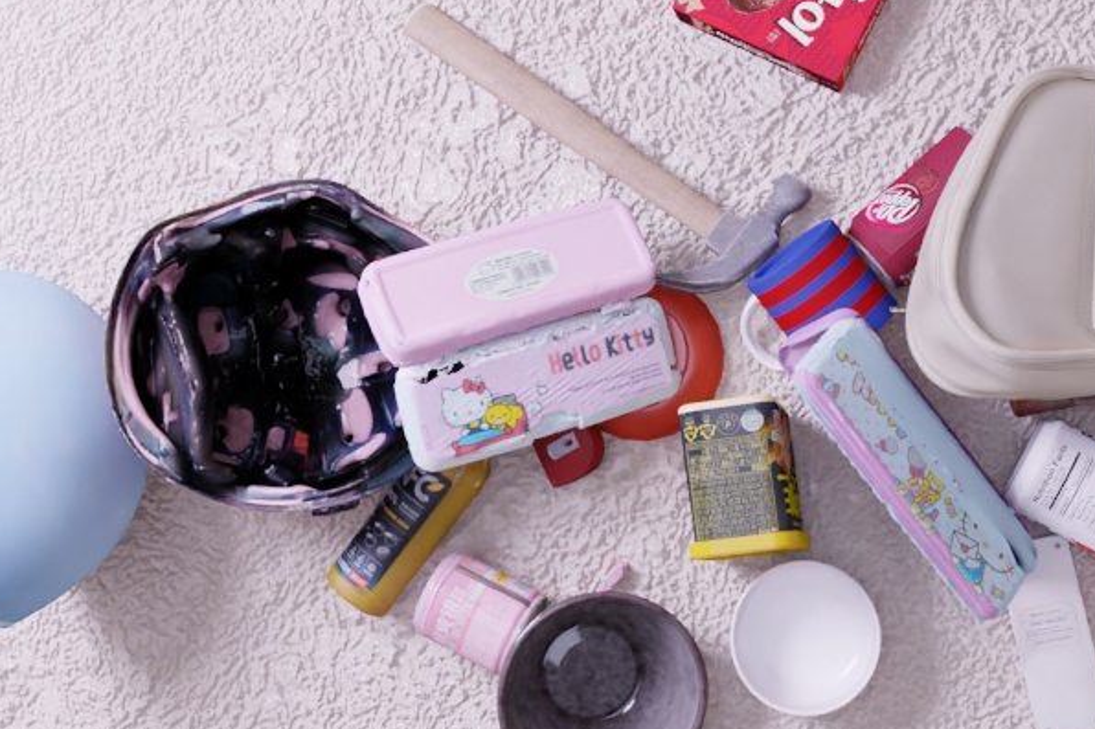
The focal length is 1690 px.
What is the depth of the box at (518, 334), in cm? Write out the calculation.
Edge pixels: (382, 352), (657, 269)
Physical size across the view ≈ 19.5 cm
Size in the image = √((657 - 382)² + (352 - 269)²) = 287 px
Distance from the camera = focal length · physical size / size in the image = 1690 · 19.5 / 287 = 114.8 cm
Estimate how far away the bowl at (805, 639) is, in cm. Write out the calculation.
Edge pixels: (805, 560), (805, 717)
Physical size across the view ≈ 10.9 cm
Size in the image = 717 - 560 = 157 px
Distance from the camera = focal length · physical size / size in the image = 1690 · 10.9 / 157 = 117.3 cm
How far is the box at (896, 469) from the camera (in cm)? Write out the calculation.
Edge pixels: (818, 335), (1016, 592)
Physical size across the view ≈ 21.3 cm
Size in the image = √((1016 - 818)² + (592 - 335)²) = 324 px
Distance from the camera = focal length · physical size / size in the image = 1690 · 21.3 / 324 = 111.1 cm
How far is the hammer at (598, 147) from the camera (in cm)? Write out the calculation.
Edge pixels: (406, 24), (798, 211)
Physical size across the view ≈ 31.8 cm
Size in the image = √((798 - 406)² + (211 - 24)²) = 434 px
Distance from the camera = focal length · physical size / size in the image = 1690 · 31.8 / 434 = 123.8 cm
